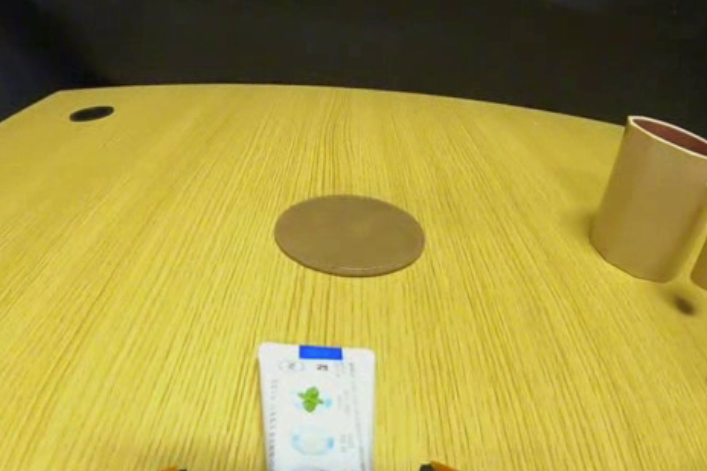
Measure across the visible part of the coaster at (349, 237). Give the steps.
Real size ≈ 9.4 cm
Edge pixels: (273, 236), (425, 236)
Size in pixels = 425 − 273 = 152 px
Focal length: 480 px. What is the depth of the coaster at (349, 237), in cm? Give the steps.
Distance from the camera = focal length × real size ÷ size in pixels = 480 × 9.4 ÷ 152 = 29.7 cm
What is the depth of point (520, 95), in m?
0.566
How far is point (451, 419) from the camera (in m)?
0.181
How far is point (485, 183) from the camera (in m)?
0.366
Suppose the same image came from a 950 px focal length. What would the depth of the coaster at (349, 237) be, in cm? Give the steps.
Distance from the camera = focal length × real size ÷ size in pixels = 950 × 9.4 ÷ 152 = 58.8 cm
